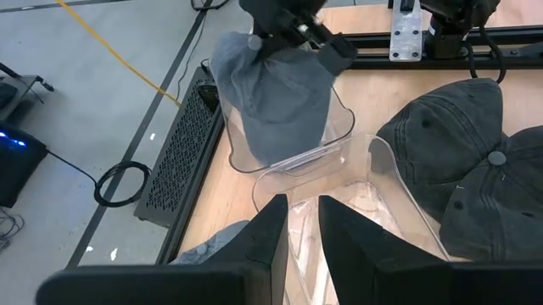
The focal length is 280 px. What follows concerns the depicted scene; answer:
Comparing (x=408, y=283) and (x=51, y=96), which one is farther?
(x=51, y=96)

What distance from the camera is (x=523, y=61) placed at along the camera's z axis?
16.28 inches

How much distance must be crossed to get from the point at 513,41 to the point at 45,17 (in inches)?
167.50

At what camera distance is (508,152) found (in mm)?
315

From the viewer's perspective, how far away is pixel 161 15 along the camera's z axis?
8.072 feet

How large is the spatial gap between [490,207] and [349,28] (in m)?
0.42

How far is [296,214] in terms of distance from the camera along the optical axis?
410 millimetres

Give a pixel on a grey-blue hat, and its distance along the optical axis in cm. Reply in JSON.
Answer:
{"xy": [276, 94], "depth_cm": 35.2}

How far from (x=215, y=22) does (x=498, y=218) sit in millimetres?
2312

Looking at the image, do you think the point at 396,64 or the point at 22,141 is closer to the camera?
the point at 396,64

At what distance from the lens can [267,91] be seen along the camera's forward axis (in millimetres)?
353

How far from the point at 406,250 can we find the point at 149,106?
2114 millimetres

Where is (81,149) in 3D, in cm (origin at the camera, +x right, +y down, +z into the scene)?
(-136.3, -4.1, 192.4)

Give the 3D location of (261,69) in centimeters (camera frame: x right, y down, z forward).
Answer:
(-1.5, -10.8, 34.7)

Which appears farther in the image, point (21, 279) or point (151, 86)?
point (151, 86)

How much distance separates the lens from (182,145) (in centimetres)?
89.4

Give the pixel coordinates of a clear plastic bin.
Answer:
(339, 127)

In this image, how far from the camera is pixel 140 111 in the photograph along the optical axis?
1937 mm

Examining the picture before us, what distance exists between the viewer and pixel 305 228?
0.40 m
